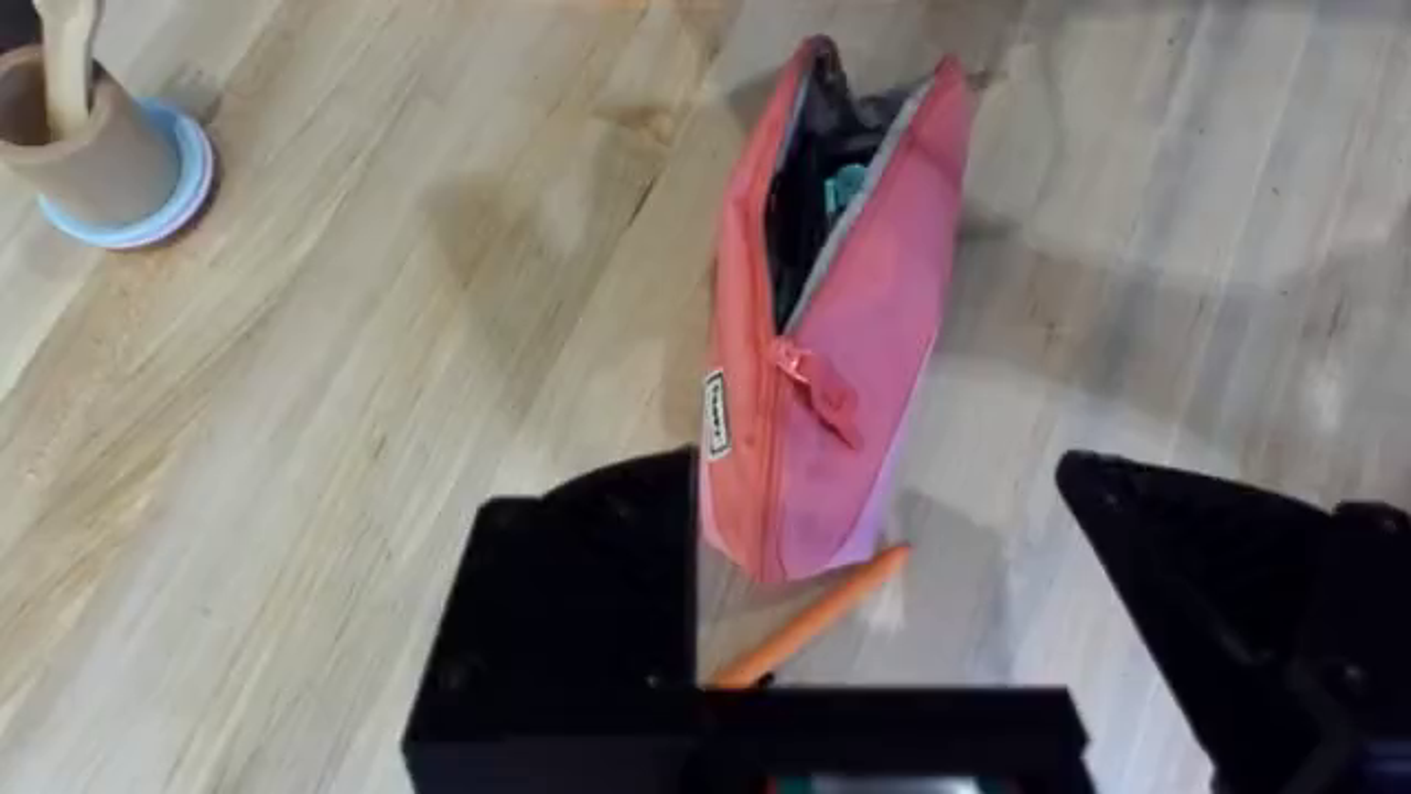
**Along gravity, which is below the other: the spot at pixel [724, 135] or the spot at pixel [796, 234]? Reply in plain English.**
It's the spot at pixel [724, 135].

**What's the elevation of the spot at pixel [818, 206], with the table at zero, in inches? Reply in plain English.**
Its height is 1.7 inches.

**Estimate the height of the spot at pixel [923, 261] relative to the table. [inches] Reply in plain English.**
It's 2.3 inches up.

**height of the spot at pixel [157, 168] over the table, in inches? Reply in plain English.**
It's 1.1 inches up.

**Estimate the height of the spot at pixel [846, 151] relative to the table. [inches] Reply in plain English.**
It's 1.4 inches up.

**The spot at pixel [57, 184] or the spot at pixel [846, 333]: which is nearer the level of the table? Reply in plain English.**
It's the spot at pixel [57, 184].

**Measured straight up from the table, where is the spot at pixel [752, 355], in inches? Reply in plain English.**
It's 3.4 inches up.

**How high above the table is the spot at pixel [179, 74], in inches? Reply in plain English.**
It's 0.0 inches up.

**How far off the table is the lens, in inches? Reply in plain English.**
It's 14.6 inches up.

